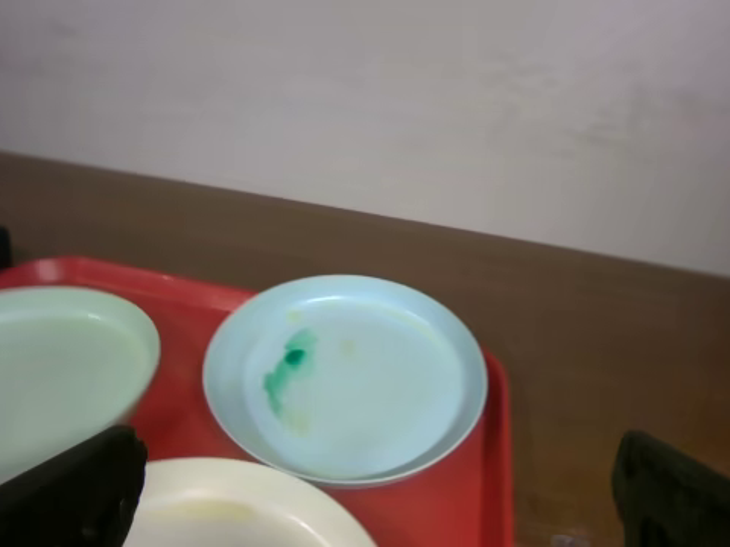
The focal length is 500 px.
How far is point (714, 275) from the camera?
0.568 meters

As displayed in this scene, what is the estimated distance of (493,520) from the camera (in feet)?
0.844

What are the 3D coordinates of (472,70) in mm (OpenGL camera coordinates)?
(117, 221, -533)

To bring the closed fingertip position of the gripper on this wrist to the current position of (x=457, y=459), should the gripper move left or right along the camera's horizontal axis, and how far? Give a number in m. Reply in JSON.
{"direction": "right", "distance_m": 0.054}

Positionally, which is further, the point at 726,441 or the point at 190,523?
the point at 726,441

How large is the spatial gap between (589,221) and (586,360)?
0.771 ft

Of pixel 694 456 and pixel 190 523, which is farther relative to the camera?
pixel 694 456

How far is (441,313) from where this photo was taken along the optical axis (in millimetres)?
382

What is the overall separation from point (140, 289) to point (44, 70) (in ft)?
1.368

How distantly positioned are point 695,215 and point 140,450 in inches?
24.62

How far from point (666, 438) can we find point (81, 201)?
2.085 feet

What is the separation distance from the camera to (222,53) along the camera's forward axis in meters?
0.584

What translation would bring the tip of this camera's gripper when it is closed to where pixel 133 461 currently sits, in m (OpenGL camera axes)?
(-0.045, -0.001, 0.002)

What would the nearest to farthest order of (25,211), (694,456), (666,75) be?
(694,456) < (666,75) < (25,211)

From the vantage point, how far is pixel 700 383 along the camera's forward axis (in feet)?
1.282

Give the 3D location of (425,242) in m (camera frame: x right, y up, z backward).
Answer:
(0.070, 0.036, -0.575)

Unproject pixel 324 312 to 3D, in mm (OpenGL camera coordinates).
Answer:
(-32, -31, -396)

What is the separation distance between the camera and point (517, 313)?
0.460 meters

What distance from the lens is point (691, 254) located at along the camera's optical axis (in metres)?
0.570

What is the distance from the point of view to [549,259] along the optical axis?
56.8 centimetres

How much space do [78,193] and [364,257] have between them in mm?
368

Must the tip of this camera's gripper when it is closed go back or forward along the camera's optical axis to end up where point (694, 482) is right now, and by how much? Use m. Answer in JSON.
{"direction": "back", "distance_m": 0.024}

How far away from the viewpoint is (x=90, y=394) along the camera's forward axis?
31.8cm

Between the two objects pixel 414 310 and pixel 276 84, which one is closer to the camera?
pixel 414 310

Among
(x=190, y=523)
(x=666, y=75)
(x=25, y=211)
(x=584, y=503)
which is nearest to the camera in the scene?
(x=190, y=523)

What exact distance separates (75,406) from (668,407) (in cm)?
41.2

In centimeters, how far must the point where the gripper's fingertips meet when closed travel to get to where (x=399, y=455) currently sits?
21.3
